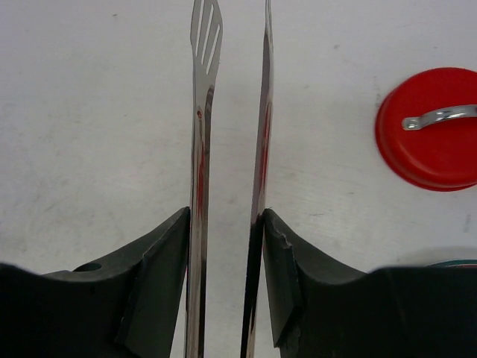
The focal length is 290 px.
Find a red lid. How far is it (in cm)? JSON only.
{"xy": [434, 156], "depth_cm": 24.0}
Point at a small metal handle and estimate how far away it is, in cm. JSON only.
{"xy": [411, 123], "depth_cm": 24.6}
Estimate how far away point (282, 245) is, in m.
0.096
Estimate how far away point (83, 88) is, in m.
0.344
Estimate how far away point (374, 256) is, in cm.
25.6
